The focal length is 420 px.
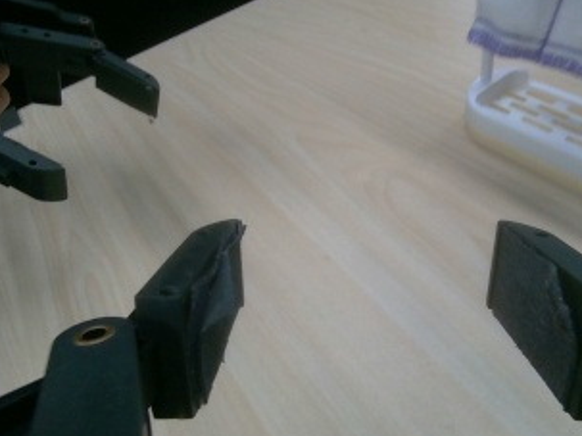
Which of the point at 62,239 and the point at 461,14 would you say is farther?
the point at 461,14

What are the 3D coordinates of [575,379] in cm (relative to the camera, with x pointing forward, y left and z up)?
(7.0, -5.1, -2.9)

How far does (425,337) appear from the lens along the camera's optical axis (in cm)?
20.3

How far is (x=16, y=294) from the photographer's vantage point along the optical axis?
289 mm

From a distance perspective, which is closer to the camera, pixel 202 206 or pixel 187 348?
pixel 187 348

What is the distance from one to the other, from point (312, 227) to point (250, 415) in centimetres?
11.6

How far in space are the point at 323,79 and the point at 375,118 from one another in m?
0.079

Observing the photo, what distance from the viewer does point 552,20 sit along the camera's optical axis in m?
0.185

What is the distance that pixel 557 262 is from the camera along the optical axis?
0.248ft

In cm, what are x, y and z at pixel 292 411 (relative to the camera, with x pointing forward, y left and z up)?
(19.7, -0.1, -9.2)

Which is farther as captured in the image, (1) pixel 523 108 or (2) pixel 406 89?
(2) pixel 406 89

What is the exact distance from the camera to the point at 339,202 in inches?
10.88

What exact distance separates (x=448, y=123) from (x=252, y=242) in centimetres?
16.7

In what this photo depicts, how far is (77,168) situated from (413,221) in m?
0.285

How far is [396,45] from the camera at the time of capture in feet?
1.267

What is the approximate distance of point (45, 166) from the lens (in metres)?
0.194

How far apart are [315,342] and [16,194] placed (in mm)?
293

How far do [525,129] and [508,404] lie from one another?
0.161 meters

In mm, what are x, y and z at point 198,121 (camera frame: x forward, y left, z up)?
(375, 80, 85)

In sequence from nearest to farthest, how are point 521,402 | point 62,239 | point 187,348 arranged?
point 187,348 → point 521,402 → point 62,239

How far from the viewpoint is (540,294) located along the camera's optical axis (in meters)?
0.080

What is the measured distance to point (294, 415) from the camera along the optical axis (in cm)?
19.6

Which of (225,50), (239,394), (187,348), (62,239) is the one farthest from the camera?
(225,50)
